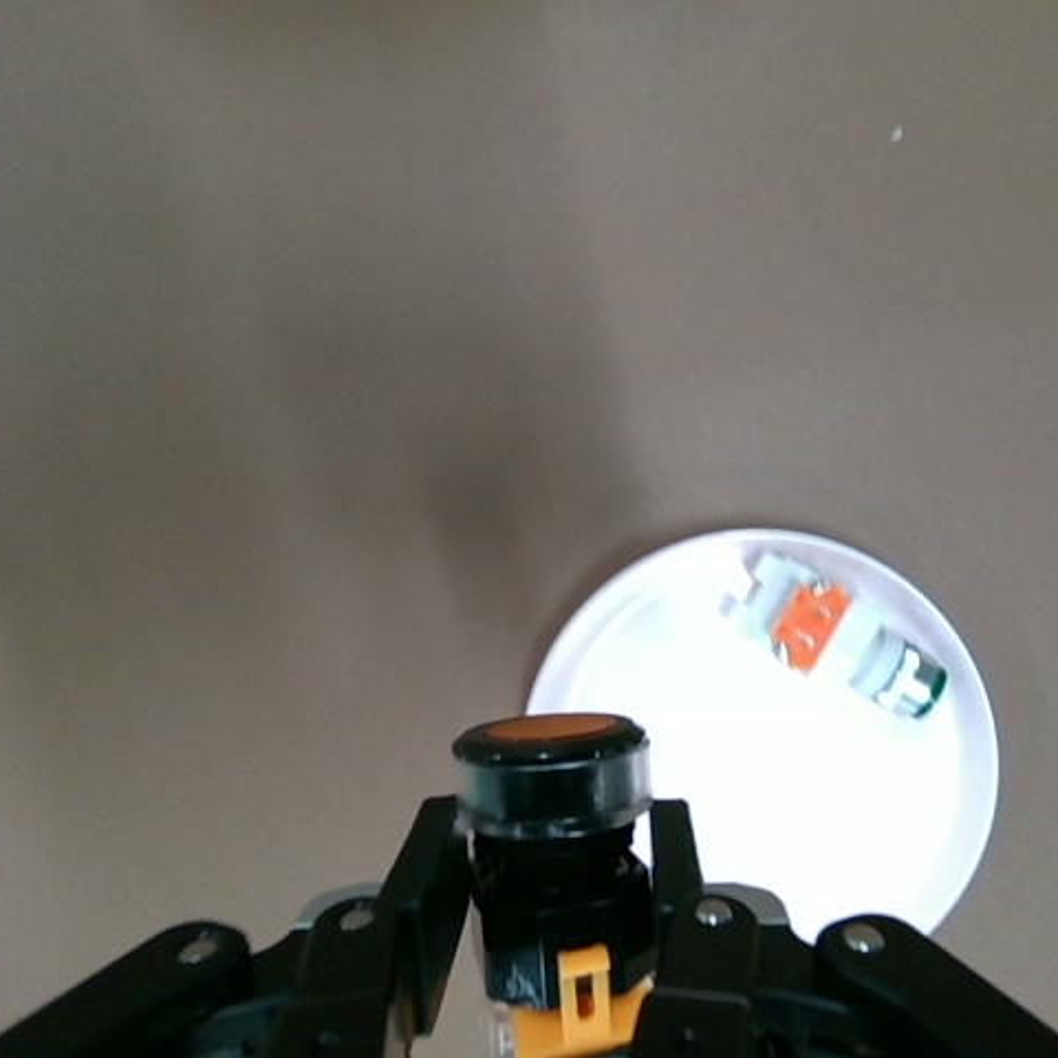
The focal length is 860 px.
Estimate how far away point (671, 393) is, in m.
0.347
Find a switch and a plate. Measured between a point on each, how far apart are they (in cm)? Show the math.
Switch: at (545, 761), depth ≈ 13.1 cm
Plate: at (783, 827), depth ≈ 34.4 cm
Difference in the image plane ≈ 11.6 cm
Depth difference = 34.4 - 13.1 = 21.3 cm
Distance = √(difference in the image plane² + depth difference²) = √(11.6² + 21.3²) = 24.3 cm
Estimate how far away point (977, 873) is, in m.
0.347
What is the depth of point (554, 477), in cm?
34.9
